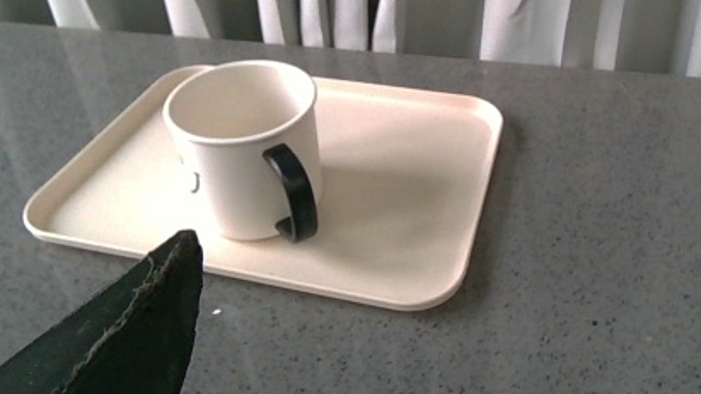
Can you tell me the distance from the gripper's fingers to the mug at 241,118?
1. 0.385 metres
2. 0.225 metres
1.
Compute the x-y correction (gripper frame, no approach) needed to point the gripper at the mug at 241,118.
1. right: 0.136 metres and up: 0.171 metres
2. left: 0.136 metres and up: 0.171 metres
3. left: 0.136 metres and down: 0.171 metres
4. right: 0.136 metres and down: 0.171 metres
3.
